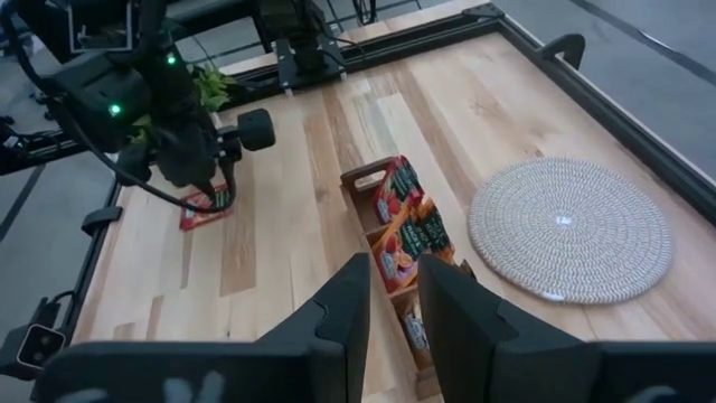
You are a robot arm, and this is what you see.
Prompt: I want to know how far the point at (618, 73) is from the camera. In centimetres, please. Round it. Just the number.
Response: 184

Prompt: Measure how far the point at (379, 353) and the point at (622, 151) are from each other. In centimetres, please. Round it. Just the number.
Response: 39

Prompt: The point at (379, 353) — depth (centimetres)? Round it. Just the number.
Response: 35

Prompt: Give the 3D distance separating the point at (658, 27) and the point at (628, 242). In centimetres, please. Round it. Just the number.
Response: 240

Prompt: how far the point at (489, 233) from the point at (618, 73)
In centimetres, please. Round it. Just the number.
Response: 197

